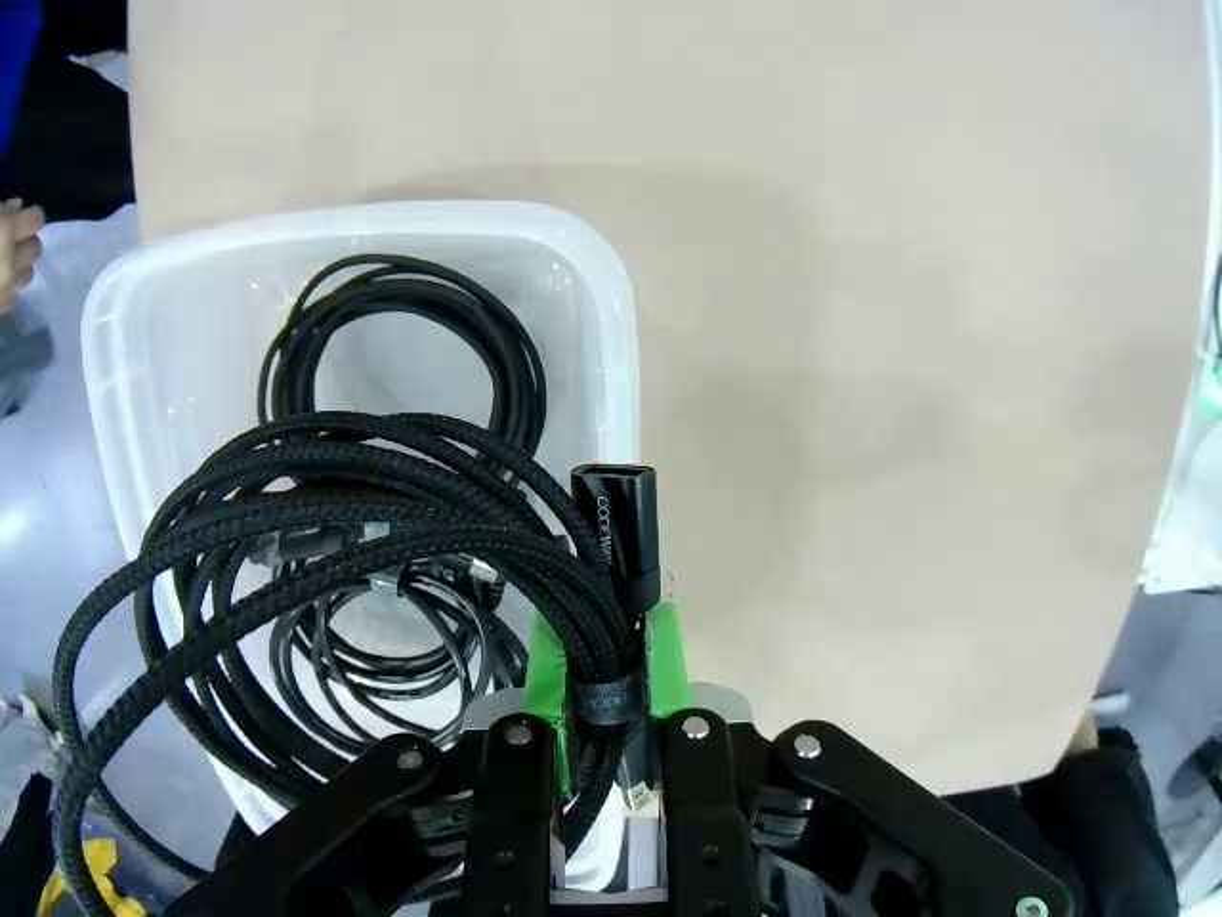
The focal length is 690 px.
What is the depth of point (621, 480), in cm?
13.4
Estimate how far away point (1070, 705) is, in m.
0.406
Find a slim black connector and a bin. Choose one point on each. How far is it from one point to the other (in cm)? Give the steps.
Slim black connector: pixel (621, 526), depth ~ 13.6 cm
Bin: pixel (115, 344), depth ~ 21.4 cm
Difference in the image plane ~ 20.0 cm
Depth difference = 21.4 - 13.6 = 7.8 cm
Straight-line distance = sqrt(difference in the image plane**2 + depth difference**2) = sqrt(20.0**2 + 7.8**2) = 21.5 cm
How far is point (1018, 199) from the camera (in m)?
0.277
